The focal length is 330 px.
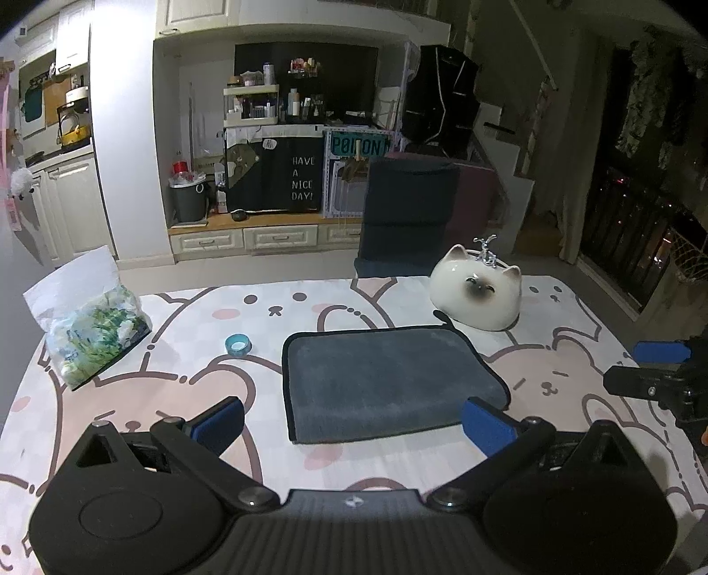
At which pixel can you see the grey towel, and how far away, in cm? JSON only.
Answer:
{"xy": [390, 380], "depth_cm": 44.7}

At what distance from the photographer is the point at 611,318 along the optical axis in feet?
6.446

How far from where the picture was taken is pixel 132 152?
144.5 cm

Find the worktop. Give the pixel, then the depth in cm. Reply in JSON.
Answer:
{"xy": [398, 304], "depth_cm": 59.5}

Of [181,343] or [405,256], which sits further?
[405,256]

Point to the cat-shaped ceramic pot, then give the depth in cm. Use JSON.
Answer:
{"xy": [477, 290], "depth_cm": 52.9}

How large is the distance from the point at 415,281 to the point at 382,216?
641mm

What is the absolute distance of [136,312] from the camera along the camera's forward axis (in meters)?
0.444

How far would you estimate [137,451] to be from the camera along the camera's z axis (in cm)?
8.2

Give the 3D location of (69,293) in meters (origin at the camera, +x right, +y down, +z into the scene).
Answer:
(-0.426, -0.045, 0.360)

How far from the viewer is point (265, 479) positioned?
1.095 ft

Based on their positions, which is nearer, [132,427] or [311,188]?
[132,427]

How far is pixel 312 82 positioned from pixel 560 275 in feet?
7.788

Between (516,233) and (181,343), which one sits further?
(516,233)

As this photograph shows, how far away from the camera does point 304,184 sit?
6.428ft

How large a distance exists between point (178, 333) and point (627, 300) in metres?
3.036

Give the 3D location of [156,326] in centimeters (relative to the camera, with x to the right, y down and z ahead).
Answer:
(-33.5, 0.6, 49.7)

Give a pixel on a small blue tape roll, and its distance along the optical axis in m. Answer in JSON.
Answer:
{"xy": [237, 344], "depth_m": 0.475}

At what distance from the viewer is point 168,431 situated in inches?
3.33

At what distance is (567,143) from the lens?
7.342ft

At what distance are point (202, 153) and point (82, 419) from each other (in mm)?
2231
